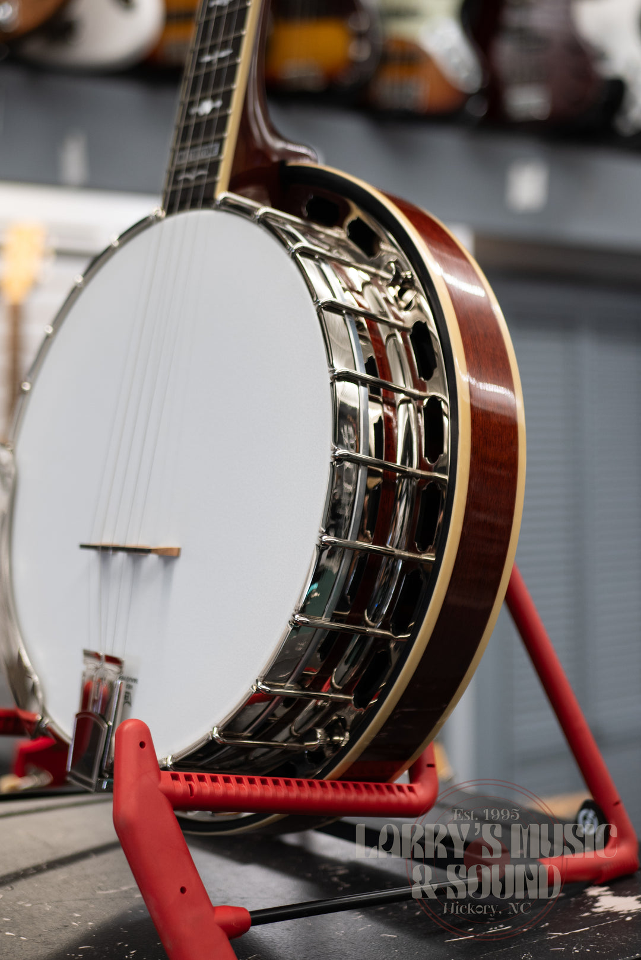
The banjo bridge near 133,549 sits 71.0cm from the camera.
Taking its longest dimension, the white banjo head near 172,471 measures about 27.2cm.
